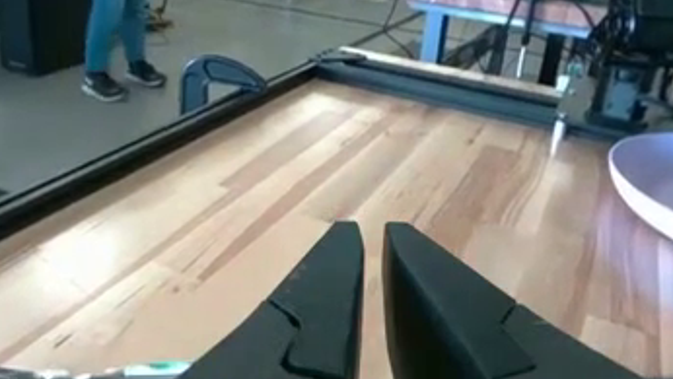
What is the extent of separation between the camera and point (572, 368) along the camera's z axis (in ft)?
0.204

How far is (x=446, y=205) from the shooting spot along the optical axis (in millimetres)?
535

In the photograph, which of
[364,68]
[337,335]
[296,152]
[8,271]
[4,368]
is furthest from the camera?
[364,68]

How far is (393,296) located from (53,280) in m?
0.353

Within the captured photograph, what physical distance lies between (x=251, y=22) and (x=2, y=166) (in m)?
2.079

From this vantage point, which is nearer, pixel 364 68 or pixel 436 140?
pixel 436 140

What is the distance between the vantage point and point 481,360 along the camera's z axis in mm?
64

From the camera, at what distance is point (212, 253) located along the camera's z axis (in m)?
0.440

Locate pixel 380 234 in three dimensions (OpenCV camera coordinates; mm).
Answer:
(33, 33, 481)

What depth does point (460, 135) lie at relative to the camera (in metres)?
0.686

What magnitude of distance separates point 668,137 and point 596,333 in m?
0.318

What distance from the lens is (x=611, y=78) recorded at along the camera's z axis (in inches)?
26.83

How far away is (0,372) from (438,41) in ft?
4.542

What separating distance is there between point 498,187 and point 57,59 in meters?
3.075

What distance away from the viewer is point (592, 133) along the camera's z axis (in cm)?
69.5

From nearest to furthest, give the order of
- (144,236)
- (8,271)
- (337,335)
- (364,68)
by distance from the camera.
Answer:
(337,335), (8,271), (144,236), (364,68)

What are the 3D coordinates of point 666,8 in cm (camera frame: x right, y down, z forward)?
(32.3, -17.8, 60.8)

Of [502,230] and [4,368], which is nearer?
[4,368]

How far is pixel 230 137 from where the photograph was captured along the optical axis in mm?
624

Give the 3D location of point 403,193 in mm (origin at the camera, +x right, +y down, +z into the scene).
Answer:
(58, 2, 547)

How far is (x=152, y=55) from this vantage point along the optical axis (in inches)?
123.47

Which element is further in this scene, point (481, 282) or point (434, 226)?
point (434, 226)

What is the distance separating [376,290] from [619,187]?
0.242 metres
